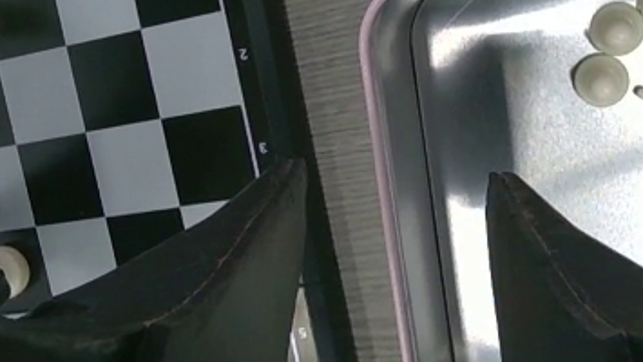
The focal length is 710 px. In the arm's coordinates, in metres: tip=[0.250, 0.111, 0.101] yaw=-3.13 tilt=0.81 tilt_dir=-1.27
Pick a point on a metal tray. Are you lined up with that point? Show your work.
Metal tray: pixel (470, 46)
Where the gripper would land if it went straight down: (473, 131)
Error right in the picture ≈ -0.002 m
Error up in the picture ≈ 0.027 m
Picture right, in the arm's axes = (cos(yaw), sin(yaw)) = (cos(-3.13), sin(-3.13)) = (-1.000, -0.012)
Picture up, in the arm's axes = (-sin(yaw), cos(yaw)) = (0.012, -1.000)
Move = error right · picture right + error up · picture up = -0.002 · (-1.000, -0.012) + 0.027 · (0.012, -1.000) = (0.002, -0.027) m
Goal = tip + move = (0.250, 0.111) + (0.002, -0.027) = (0.252, 0.084) m
Distance to move = √(0.002² + (-0.027)²) = 0.027 m
Lined up (within 0.02 m)? 0.027 ≥ 0.02, so no
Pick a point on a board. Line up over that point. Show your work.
Board: pixel (120, 91)
Where the gripper would land if it went straight down: (473, 131)
Error right in the picture ≈ -0.122 m
Error up in the picture ≈ 0.010 m
Picture right, in the arm's axes = (cos(yaw), sin(yaw)) = (cos(-3.13), sin(-3.13)) = (-1.000, -0.012)
Picture up, in the arm's axes = (-sin(yaw), cos(yaw)) = (0.012, -1.000)
Move = error right · picture right + error up · picture up = -0.122 · (-1.000, -0.012) + 0.010 · (0.012, -1.000) = (0.122, -0.009) m
Goal = tip + move = (0.250, 0.111) + (0.122, -0.009) = (0.372, 0.102) m
Distance to move = √(0.122² + (-0.009)²) = 0.122 m
Lined up already (within 0.02 m)? 0.122 ≥ 0.02, so no
